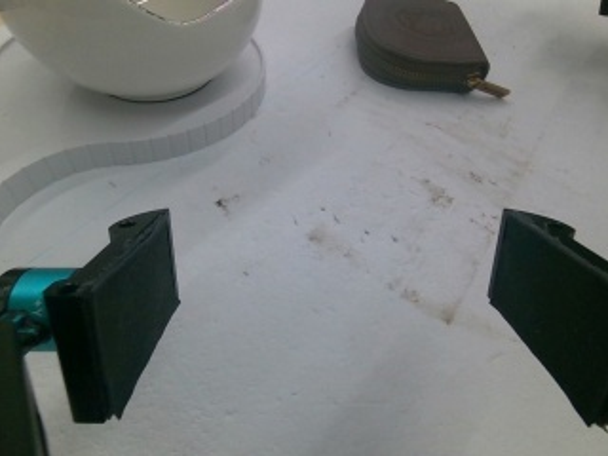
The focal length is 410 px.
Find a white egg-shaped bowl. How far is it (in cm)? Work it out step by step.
Pixel: (141, 50)
Endpoints: (27, 50), (242, 50)
Span in the image = 242 − 27 = 215 px
Real span ≈ 10.4 cm
Distance = focal length × real span ÷ span in the image = 410 × 10.4 ÷ 215 = 19.8 cm
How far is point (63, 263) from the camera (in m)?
0.178
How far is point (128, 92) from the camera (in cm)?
21.1
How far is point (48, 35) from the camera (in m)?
0.183
